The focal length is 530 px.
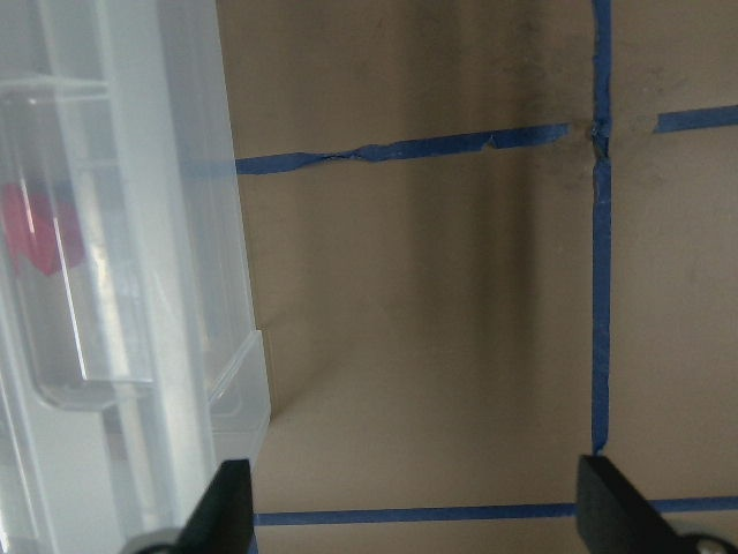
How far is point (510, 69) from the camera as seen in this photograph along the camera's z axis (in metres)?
0.286

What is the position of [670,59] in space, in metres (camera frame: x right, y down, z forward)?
(0.154, -0.112, 0.278)

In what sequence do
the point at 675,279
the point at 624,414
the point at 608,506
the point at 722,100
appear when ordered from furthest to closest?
1. the point at 624,414
2. the point at 675,279
3. the point at 722,100
4. the point at 608,506

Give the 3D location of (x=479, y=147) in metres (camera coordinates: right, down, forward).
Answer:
(0.058, -0.071, 0.298)

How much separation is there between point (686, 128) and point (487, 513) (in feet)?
0.871

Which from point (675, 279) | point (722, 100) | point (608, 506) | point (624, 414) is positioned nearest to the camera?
point (608, 506)

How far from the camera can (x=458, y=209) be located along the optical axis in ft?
1.009

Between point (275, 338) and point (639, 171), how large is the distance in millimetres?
235

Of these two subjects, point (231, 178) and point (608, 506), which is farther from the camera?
point (231, 178)

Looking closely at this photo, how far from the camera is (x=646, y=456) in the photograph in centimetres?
33.7

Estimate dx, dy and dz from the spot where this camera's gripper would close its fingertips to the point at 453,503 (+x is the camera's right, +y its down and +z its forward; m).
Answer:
(0.041, 0.094, 0.198)

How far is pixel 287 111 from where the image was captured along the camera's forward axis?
302 millimetres

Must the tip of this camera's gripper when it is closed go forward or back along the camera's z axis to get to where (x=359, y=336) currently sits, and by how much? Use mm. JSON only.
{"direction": "forward", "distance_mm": 173}

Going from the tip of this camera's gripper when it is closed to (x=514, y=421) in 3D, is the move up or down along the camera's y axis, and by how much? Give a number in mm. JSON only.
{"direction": "down", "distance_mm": 34}

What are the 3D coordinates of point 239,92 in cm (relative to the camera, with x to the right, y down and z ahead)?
(-7.8, -10.2, 30.2)

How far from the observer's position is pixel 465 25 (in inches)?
11.13

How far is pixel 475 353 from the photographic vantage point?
329 mm

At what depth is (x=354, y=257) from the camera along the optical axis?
0.320 meters

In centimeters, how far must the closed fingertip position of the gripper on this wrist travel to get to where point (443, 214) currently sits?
17.9

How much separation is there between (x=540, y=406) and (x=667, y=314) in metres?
0.093

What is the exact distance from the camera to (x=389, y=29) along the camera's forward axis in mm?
287

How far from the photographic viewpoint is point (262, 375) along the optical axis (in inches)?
13.46

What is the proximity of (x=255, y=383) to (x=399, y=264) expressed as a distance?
0.119m

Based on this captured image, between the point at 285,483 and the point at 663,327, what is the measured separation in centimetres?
26.2

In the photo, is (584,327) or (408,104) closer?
(408,104)

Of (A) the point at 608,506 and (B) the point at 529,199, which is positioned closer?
(A) the point at 608,506

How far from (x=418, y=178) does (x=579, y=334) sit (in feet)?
0.441
